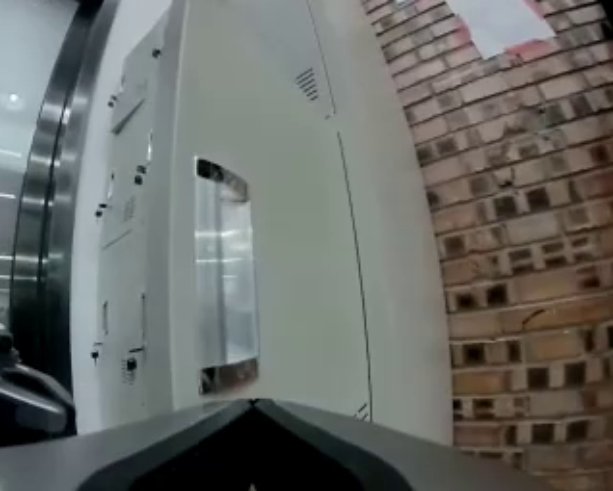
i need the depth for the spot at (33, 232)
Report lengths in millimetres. 725 millimetres
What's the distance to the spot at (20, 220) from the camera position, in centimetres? 70.2 centimetres
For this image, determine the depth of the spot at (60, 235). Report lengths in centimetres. 75.1 centimetres
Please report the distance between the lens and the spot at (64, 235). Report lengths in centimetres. 75.9 centimetres
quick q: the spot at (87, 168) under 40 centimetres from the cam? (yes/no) No
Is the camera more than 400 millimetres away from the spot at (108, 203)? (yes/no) Yes
